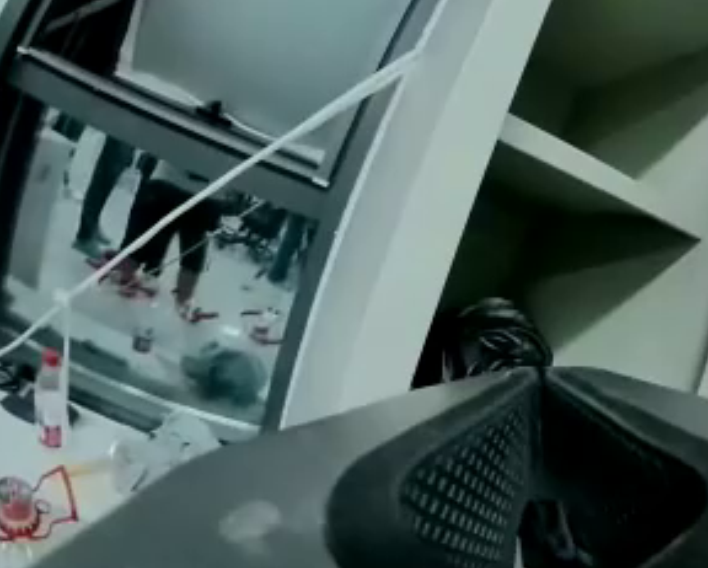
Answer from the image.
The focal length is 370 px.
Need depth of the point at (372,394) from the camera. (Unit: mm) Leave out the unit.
182
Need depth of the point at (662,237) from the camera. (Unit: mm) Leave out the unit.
287
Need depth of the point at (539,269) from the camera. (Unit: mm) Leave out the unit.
505
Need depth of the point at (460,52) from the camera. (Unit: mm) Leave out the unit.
158
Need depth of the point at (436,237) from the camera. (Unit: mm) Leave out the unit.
168
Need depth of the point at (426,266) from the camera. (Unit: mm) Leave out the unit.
171
